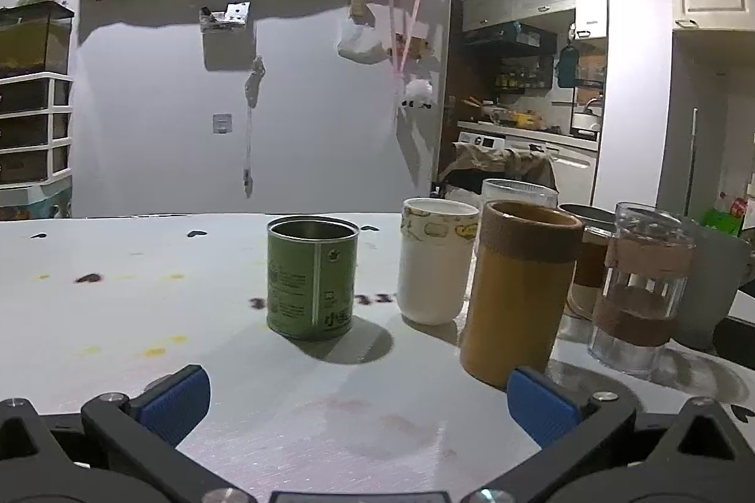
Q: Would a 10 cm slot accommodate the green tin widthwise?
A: Yes
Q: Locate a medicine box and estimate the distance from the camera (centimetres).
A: I don't see the medicine box anywhere in the frame.
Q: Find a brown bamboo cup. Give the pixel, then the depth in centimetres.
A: 519,293, 27.6 cm
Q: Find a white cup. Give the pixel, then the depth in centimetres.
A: 436,259, 35.6 cm
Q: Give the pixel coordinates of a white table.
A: 56,305
